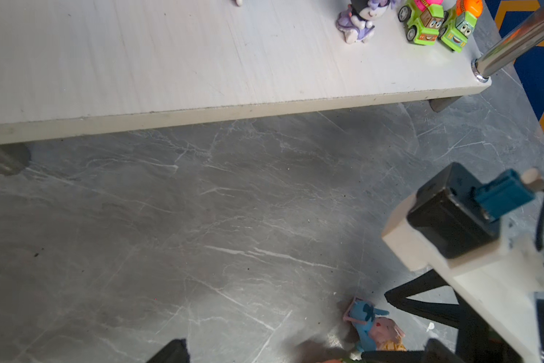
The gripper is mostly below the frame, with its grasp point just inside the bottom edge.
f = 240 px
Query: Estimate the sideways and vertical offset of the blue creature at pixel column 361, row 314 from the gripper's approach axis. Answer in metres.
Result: 0.052 metres right, then 0.083 metres down.
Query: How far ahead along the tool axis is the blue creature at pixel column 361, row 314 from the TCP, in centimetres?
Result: About 9.4 centimetres.
